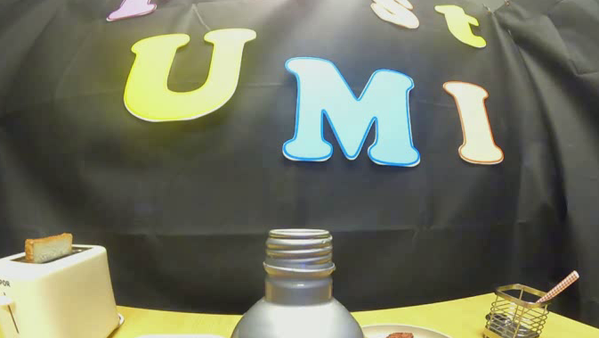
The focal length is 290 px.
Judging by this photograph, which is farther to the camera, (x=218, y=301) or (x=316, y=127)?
(x=316, y=127)

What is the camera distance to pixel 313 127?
611 millimetres

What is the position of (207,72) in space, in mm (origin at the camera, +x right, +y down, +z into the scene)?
(-201, -258, 608)

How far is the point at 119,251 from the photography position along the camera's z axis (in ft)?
1.629

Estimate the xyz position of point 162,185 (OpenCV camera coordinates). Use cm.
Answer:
(-27.2, 2.6, 53.8)

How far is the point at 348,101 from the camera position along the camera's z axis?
64.1 centimetres

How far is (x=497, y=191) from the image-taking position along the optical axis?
0.677 meters

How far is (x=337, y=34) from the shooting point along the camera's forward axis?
2.279 feet

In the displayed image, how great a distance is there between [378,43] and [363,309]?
767 millimetres

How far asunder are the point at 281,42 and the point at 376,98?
0.274m

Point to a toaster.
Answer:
(53, 304)

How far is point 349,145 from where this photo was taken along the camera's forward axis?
2.018 ft

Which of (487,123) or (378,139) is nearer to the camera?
(378,139)

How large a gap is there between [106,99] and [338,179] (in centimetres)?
57.2

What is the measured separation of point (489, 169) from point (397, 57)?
16.57 inches

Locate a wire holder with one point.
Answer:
[514,315]

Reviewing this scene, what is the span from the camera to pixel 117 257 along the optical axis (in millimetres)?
493

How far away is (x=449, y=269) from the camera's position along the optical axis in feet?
1.971
